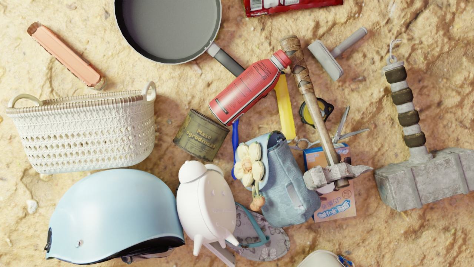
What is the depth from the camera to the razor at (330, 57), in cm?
68.6
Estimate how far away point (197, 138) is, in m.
0.63
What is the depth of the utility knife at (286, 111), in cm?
69.3
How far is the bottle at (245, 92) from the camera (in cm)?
65.9
